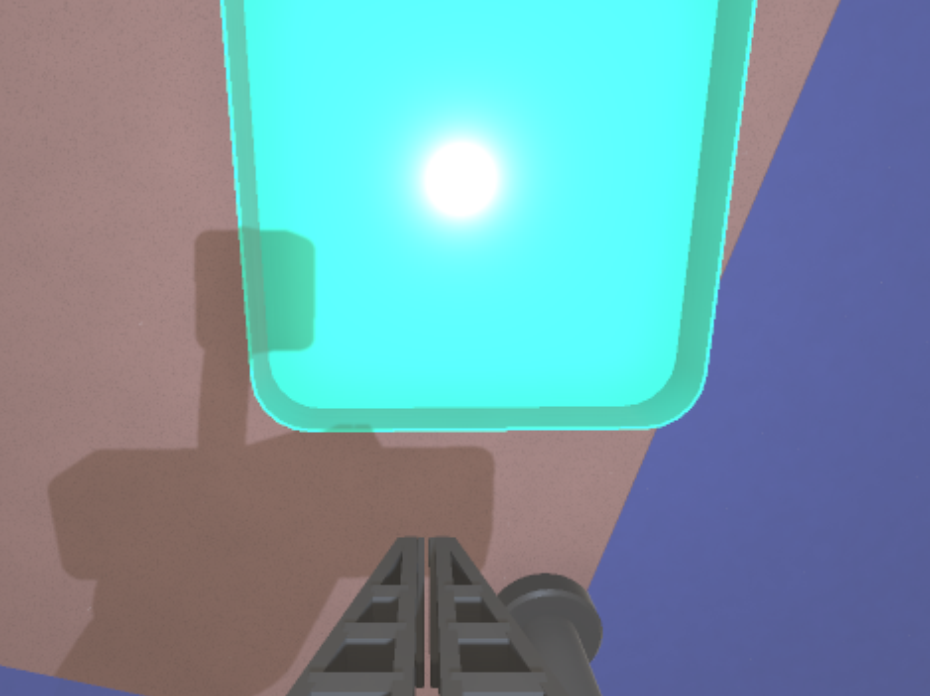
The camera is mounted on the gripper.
Does the ray from the fingers go within 4 centimetres of point (550,302)? Return JSON. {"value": false}
The tray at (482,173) is to the right of the end effector, true? Return JSON. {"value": true}
Moving forward 10 centimetres along where it's aimed, does the hand stay short of the tray? Return JSON. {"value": true}
How much further along its pointing direction must the tool tip go to reach the level of point (550,302), in cm? No need to be exact. Return JSON. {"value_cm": 23}
I want to point straight at the tray. In my camera view, up or down? Return JSON. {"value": "up"}
